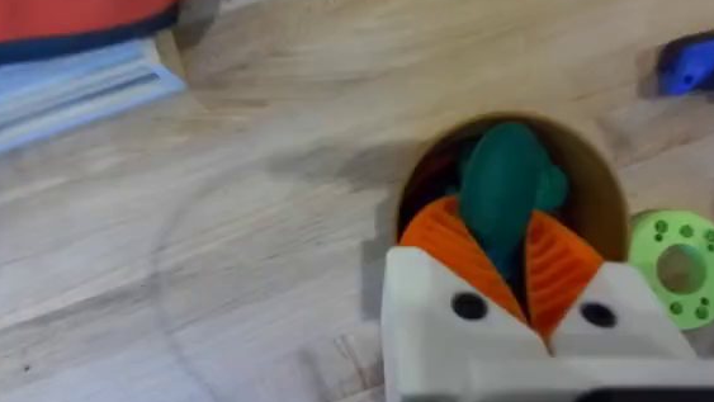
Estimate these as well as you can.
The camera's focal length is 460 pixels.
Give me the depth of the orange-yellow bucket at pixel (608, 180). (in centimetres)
It's 26.8 cm away.
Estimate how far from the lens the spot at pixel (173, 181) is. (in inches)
About 14.5 in from the camera.
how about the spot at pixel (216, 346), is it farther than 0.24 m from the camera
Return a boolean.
True
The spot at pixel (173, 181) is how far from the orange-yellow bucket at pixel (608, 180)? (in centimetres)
Best guess: 30.9 cm.
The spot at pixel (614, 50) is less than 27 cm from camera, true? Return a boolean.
False
